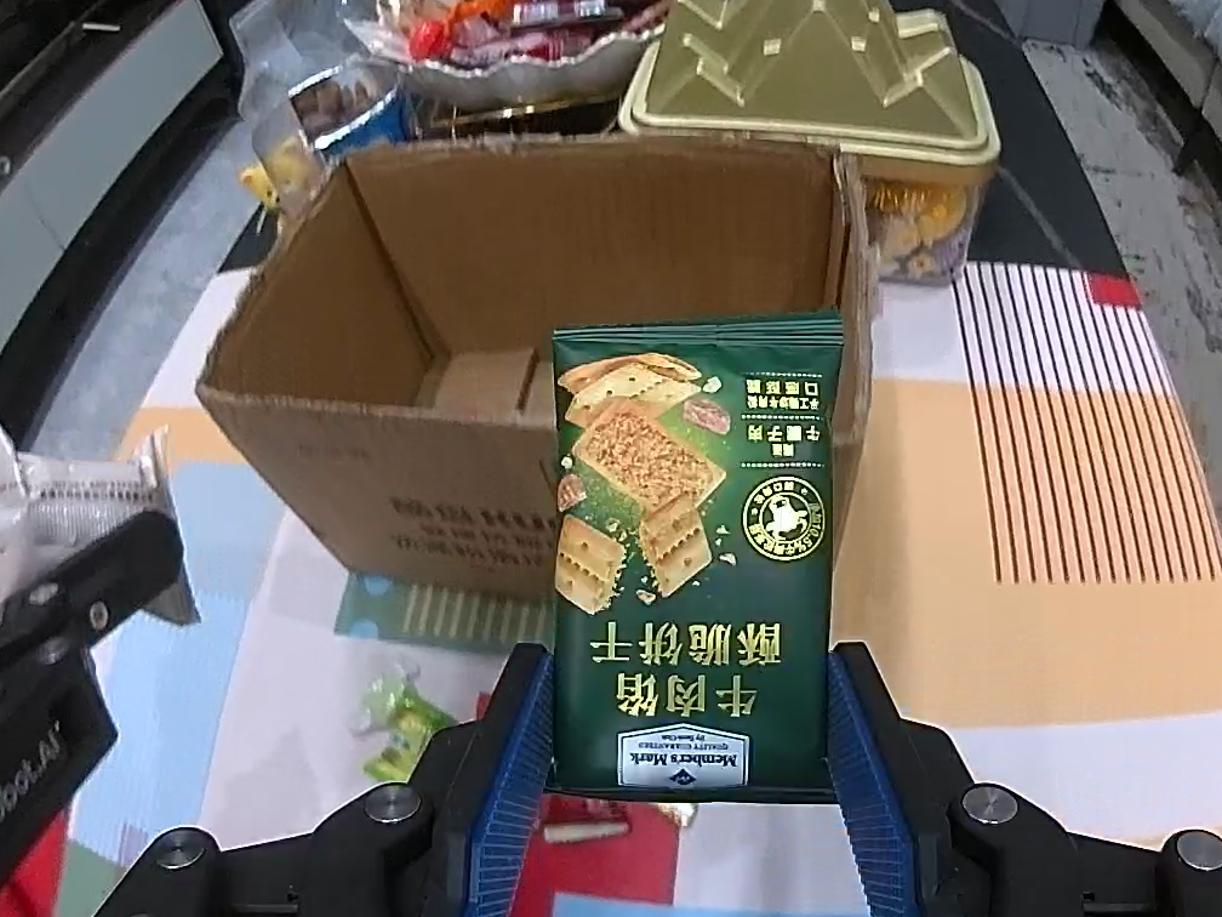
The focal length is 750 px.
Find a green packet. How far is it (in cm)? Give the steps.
Location: (694, 432)
Edge pixels: (698, 322), (698, 797)
Size in the image = 797 - 322 = 475 px
Physical size ~ 8.2 cm
Depth = focal length * physical size / size in the image = 750 * 8.2 / 475 = 12.9 cm
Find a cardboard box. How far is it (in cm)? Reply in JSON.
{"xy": [377, 372], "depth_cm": 36.5}
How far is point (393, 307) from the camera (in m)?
0.375
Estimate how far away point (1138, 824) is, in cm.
26.7
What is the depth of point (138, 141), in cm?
113.4
